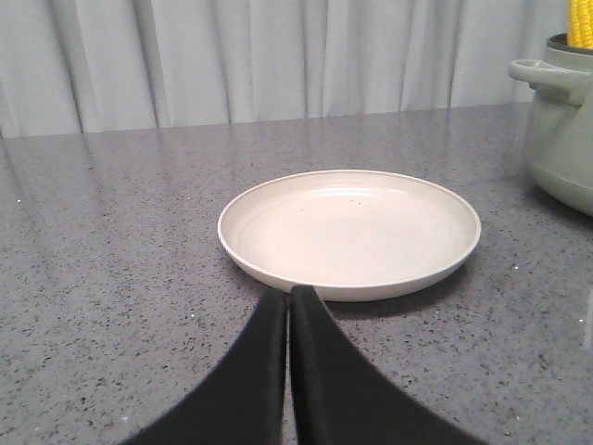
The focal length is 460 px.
The approach depth from the fingertips to the corn at pixel [579, 16] is about 30.8 cm.
The remaining forward travel before the fingers are even with the white plate at pixel [363, 235] is 23.2 cm.
For the fingers to line up with the white plate at pixel [363, 235], the hand should shift 6.7 cm right.
